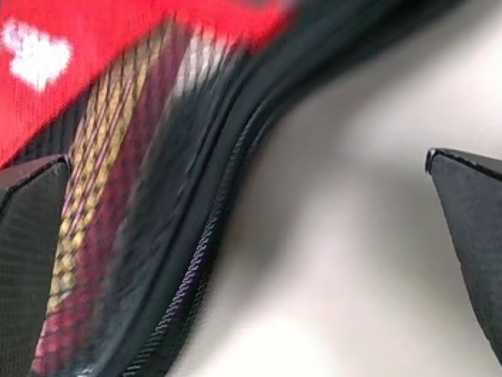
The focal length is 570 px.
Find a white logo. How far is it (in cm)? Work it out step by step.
Position in the image: (42, 57)
Opposite edges: (13, 75), (41, 33)
Apparent size = sqrt((41 - 13)**2 + (75 - 33)**2) = 50 px
Real size ~ 1.5 cm
Distance from the camera = focal length * real size / apparent size = 570 * 1.5 / 50 = 17.1 cm
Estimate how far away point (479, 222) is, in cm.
8.8
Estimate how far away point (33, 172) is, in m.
0.089
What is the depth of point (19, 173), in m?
0.089
